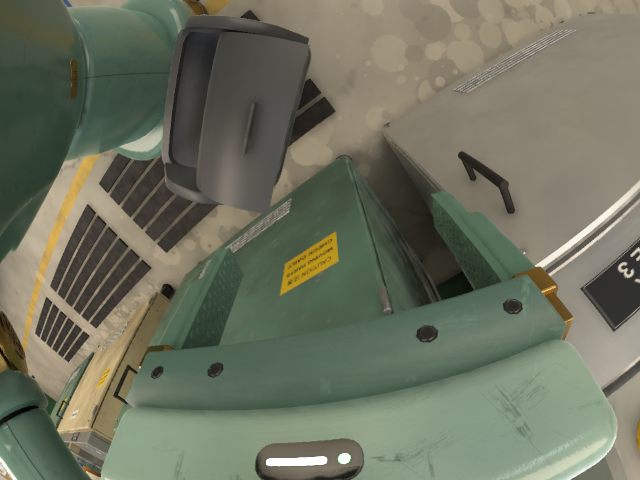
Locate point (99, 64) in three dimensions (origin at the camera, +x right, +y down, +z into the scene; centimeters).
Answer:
(-36.5, -29.0, 31.7)

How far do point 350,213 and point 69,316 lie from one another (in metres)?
2.125

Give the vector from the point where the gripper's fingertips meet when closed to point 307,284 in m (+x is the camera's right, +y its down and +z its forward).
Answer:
(-0.025, 0.071, 0.298)

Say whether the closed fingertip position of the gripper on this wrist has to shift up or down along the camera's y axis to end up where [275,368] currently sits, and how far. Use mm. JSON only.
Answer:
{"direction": "down", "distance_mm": 30}

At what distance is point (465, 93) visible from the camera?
1.961 ft

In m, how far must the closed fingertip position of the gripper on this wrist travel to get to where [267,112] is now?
0.282

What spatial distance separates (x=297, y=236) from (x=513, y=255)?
544 millimetres

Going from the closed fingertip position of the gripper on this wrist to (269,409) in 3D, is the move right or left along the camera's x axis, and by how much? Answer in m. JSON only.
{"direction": "left", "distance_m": 0.016}

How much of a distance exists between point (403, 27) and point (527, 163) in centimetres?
68.1

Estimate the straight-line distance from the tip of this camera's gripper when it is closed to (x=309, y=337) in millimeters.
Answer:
91

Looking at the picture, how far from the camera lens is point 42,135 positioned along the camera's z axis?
0.226m

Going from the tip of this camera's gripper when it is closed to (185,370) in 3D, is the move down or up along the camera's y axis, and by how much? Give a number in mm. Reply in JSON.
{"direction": "down", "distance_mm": 36}

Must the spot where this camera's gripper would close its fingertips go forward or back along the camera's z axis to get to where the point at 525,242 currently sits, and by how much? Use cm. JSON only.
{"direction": "forward", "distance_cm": 8.5}

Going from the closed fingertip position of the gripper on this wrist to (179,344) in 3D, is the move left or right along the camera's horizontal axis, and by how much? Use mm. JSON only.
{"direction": "left", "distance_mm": 59}

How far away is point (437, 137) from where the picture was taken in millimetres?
524

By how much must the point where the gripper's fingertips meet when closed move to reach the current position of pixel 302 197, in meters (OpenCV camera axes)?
(-0.054, -0.115, 0.636)

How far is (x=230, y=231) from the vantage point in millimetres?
1091

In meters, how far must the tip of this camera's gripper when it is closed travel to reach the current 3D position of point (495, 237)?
0.084

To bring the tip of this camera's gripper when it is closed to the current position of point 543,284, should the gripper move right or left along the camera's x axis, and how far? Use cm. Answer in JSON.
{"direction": "right", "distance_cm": 5.9}

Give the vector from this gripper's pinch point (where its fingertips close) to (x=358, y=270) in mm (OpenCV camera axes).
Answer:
(47, 43, 239)
